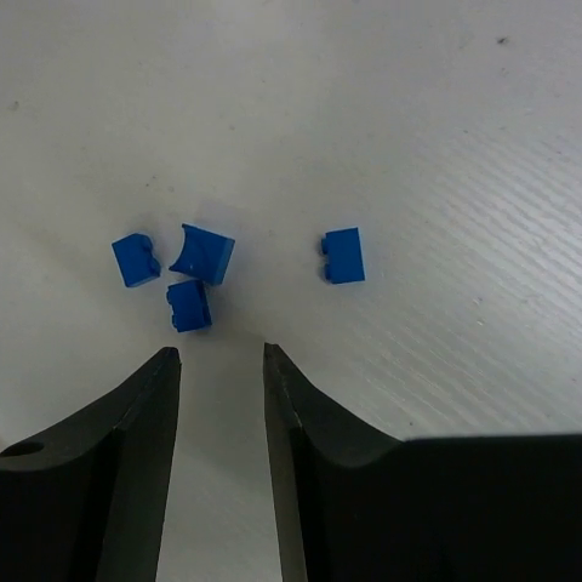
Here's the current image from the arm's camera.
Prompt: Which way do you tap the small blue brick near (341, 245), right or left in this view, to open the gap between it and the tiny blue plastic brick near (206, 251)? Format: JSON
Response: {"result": "right"}

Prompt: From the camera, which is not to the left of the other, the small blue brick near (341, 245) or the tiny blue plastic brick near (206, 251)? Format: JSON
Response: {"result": "the small blue brick"}

